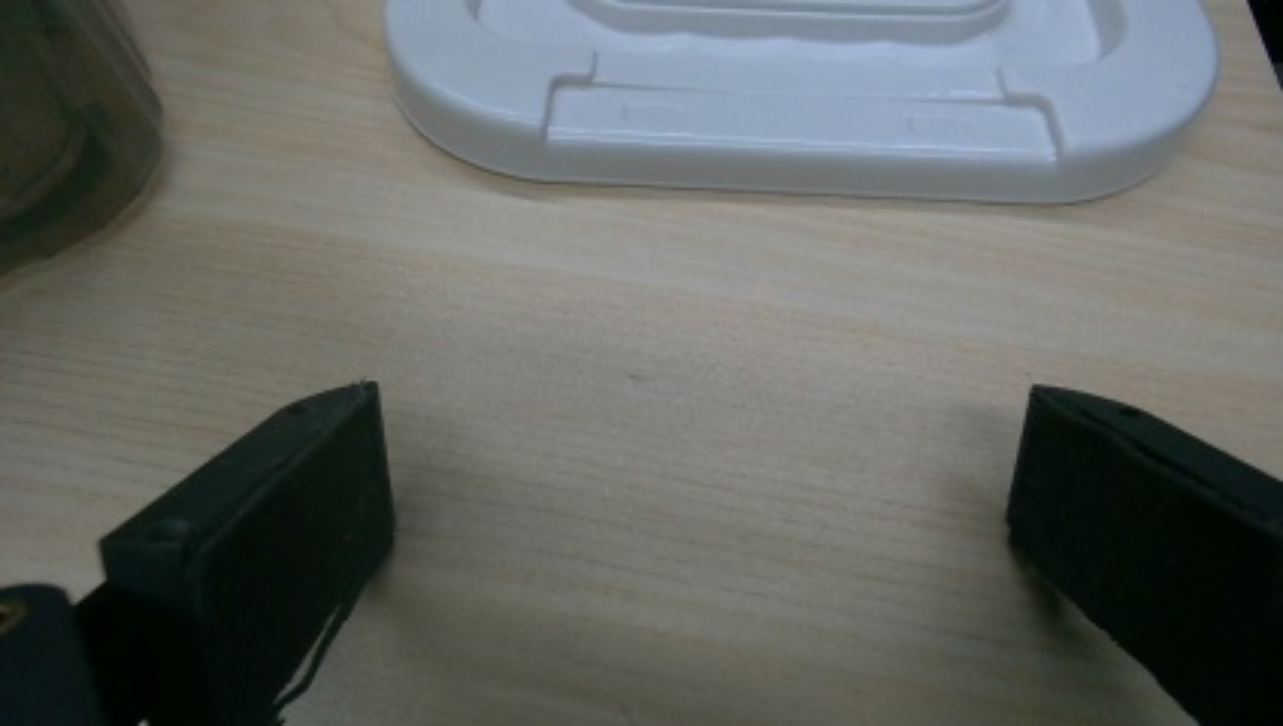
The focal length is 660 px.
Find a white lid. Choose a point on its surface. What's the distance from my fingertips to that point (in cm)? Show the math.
Where the fingertips would meet: at (692, 401), depth ~ 11.2 cm
White lid: at (803, 92), depth ~ 13.1 cm
Ahead = object depth - fingertip depth = 13.1 - 11.2 = 1.9 cm
Right of the fingertips ~ 2.4 cm
Down from the fingertips ~ -6.0 cm
Total distance = sqrt(ahead**2 + right**2 + down**2) = sqrt(1.9**2 + 2.4**2 + (-6.0)**2) = 6.7 cm
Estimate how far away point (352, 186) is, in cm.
12.8
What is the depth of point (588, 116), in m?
0.122
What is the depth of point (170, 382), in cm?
10.9
